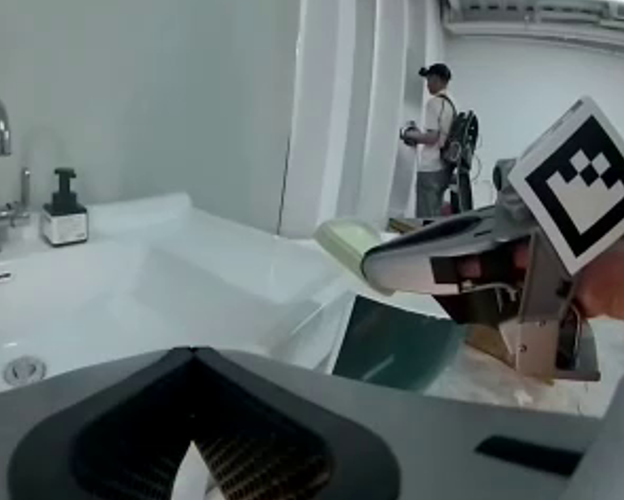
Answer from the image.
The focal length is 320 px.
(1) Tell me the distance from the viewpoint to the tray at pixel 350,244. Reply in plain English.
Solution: The depth of the tray at pixel 350,244 is 11.6 inches.
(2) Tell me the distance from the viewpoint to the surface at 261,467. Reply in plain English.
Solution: The depth of the surface at 261,467 is 3.4 inches.
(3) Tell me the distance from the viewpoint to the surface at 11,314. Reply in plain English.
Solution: The depth of the surface at 11,314 is 14.1 inches.
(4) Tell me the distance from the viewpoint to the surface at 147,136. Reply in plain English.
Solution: The depth of the surface at 147,136 is 30.1 inches.
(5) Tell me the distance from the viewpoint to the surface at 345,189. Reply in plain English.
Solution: The depth of the surface at 345,189 is 86.2 inches.
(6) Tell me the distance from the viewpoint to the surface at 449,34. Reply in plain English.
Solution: The depth of the surface at 449,34 is 141.2 inches.
